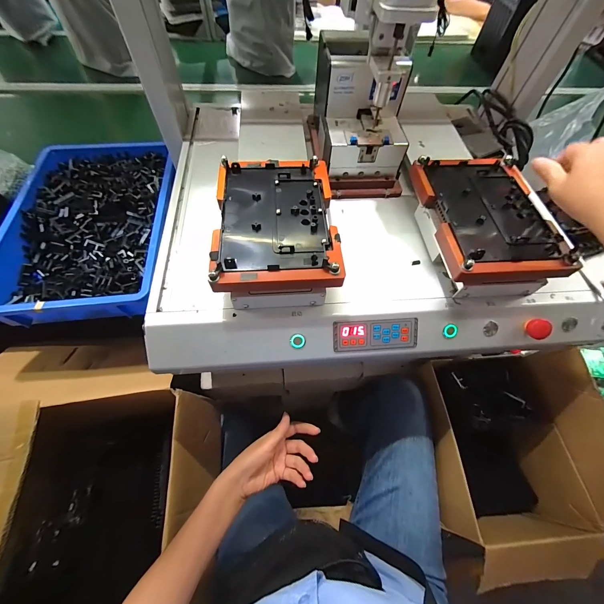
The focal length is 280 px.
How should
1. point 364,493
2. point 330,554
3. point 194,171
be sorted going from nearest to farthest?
point 330,554, point 194,171, point 364,493

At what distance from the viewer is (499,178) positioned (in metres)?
0.421

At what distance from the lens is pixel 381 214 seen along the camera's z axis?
468 millimetres

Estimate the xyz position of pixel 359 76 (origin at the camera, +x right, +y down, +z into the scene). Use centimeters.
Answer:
(8.5, -33.4, 40.8)

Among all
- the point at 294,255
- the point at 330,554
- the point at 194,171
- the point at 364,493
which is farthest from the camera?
the point at 364,493

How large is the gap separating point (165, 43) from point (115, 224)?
0.344 metres

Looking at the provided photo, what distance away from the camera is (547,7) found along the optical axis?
464mm

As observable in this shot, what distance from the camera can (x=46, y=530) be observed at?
618 mm

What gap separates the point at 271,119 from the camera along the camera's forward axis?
0.534m

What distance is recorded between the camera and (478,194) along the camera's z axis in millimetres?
404

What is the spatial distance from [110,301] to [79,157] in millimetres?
440

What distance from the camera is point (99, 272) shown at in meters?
0.514

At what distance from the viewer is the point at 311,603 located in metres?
0.246

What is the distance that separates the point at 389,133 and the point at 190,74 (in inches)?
44.19

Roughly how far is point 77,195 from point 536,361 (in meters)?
1.032

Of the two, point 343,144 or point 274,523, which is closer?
point 343,144

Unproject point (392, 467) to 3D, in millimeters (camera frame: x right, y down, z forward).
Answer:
(175, 321, 534)

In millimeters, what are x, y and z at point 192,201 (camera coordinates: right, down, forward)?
(-184, -168, 462)

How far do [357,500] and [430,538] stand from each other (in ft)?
0.450

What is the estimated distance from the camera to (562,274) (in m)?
0.365

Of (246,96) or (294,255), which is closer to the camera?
(294,255)

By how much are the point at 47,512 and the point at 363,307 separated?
0.849 meters

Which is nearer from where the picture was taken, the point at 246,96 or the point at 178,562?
the point at 178,562
